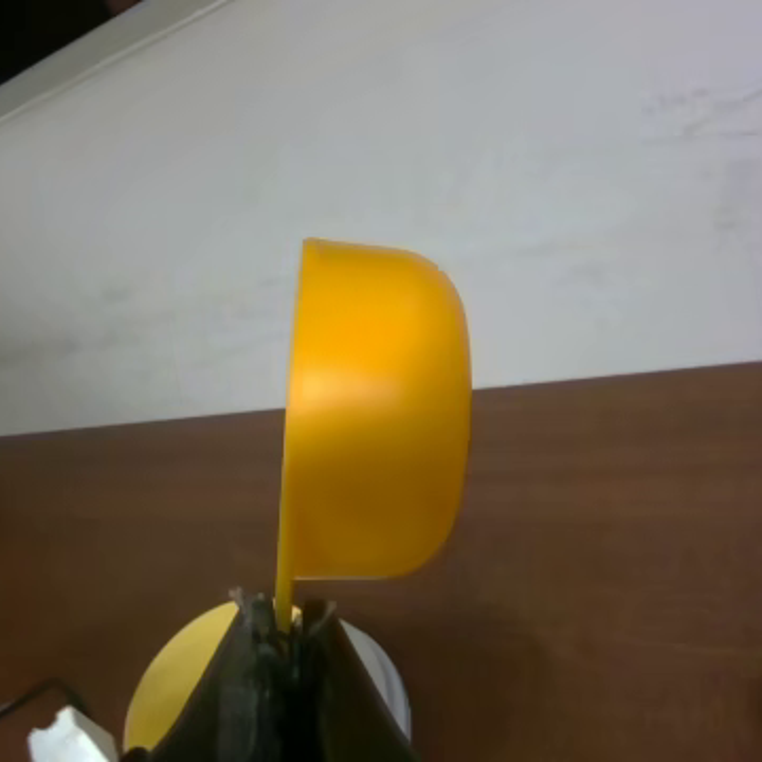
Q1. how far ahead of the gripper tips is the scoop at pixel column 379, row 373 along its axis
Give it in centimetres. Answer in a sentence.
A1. Along the tool axis, the scoop at pixel column 379, row 373 sits beyond the tool tip by 1.4 cm.

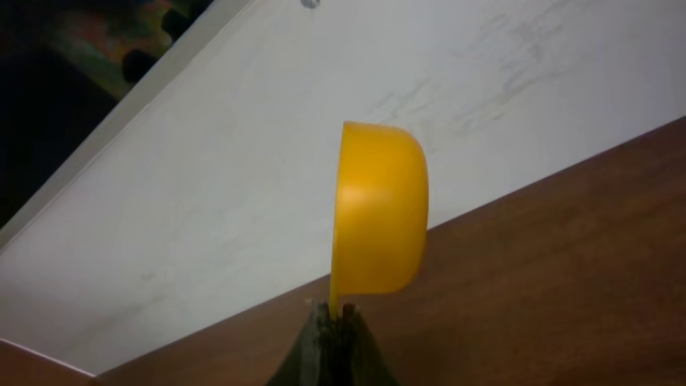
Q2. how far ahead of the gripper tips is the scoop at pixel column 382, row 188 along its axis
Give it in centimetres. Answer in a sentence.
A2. Along the tool axis, the scoop at pixel column 382, row 188 sits beyond the tool tip by 1.5 cm.

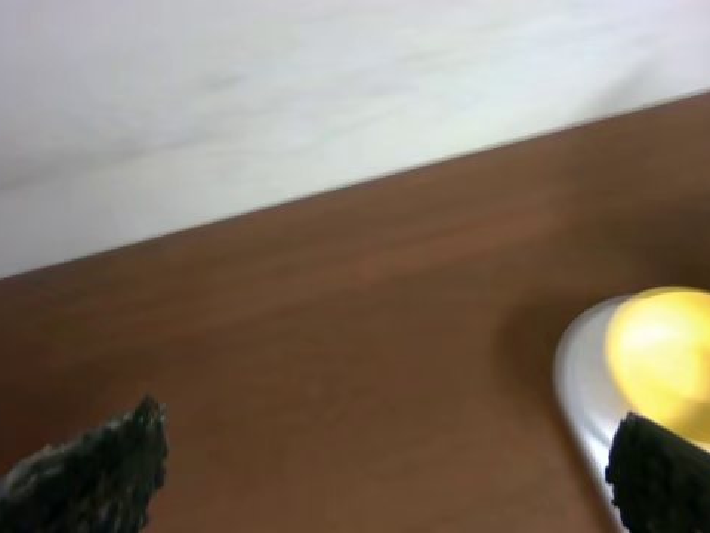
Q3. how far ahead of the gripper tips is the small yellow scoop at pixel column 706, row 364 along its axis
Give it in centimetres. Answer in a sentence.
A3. Along the tool axis, the small yellow scoop at pixel column 706, row 364 sits beyond the tool tip by 23.0 cm.

